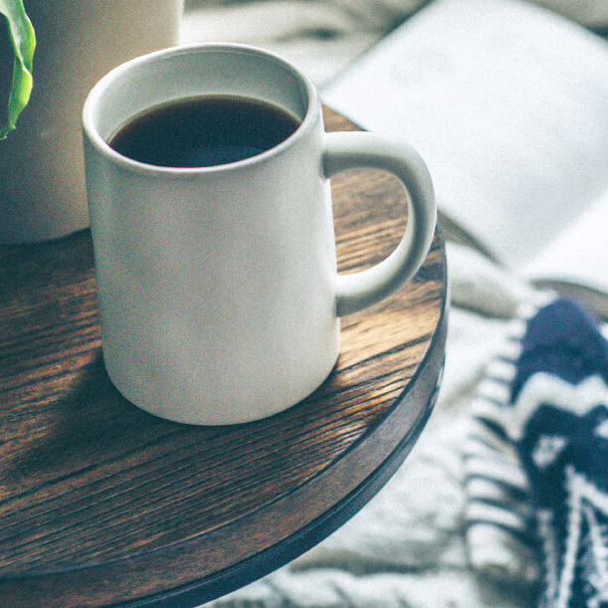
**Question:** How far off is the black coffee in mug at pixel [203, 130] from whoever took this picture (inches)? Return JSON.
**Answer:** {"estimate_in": 16.5}

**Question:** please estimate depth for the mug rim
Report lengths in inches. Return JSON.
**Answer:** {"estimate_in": 16.5}

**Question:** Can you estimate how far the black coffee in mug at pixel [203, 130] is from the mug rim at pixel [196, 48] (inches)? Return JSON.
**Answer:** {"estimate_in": 1.1}

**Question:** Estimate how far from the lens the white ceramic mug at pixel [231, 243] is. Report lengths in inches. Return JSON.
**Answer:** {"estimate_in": 15.1}

